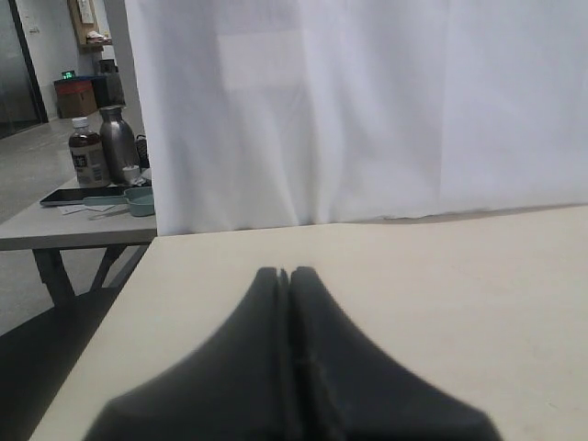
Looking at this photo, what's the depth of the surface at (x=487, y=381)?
0.394 metres.
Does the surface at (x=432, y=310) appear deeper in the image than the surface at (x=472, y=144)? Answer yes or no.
No.
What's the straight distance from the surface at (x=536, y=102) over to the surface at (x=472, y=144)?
0.100 metres.
